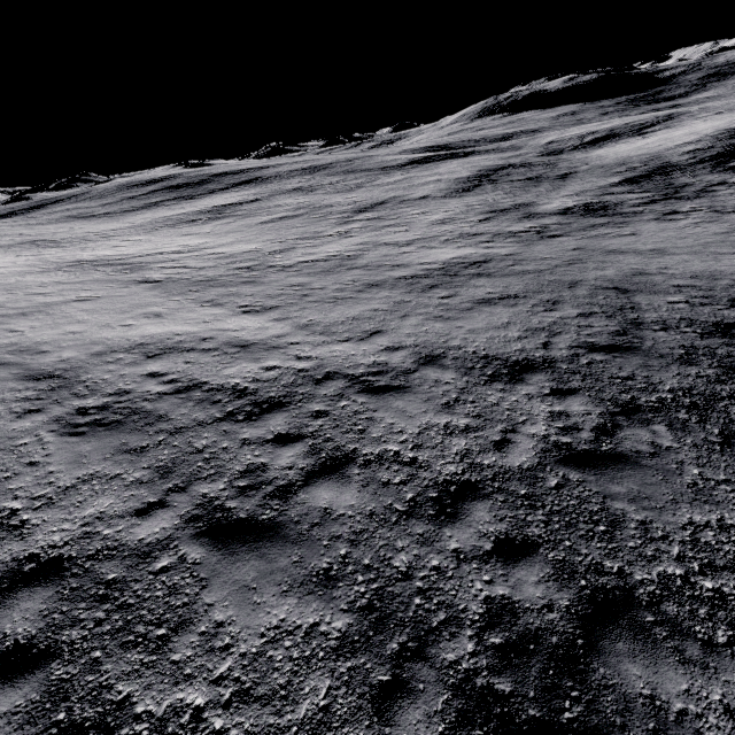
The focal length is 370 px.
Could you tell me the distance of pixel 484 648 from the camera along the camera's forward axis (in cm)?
413

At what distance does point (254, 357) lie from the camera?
954 cm

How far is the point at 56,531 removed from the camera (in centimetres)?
521

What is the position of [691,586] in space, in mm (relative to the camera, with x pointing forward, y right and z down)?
(4621, 4080, 2751)

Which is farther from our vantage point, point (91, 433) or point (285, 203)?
point (285, 203)

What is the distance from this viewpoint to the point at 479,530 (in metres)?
5.28

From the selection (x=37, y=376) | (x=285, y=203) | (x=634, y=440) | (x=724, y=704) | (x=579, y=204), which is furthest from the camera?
(x=285, y=203)

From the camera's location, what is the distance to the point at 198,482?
6043 millimetres

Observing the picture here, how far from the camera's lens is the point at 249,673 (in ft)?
12.9

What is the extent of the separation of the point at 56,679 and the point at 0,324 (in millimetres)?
11861

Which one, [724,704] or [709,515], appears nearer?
[724,704]

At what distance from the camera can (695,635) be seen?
13.8 feet

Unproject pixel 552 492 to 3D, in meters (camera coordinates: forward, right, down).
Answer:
(5.77, 2.91, 1.96)

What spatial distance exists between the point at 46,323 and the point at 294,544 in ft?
37.9

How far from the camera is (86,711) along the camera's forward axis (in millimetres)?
3643

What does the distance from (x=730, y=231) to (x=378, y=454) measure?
19.1 meters

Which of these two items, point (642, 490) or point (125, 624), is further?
point (642, 490)

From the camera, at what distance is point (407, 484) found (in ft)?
19.5

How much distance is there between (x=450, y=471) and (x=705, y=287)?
449 inches

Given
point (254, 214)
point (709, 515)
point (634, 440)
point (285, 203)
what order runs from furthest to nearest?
point (285, 203) → point (254, 214) → point (634, 440) → point (709, 515)

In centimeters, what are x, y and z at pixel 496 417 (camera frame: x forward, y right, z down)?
(730, 257, 99)

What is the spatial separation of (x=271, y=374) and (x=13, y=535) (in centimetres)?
500

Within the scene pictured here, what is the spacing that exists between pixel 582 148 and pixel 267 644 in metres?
56.6
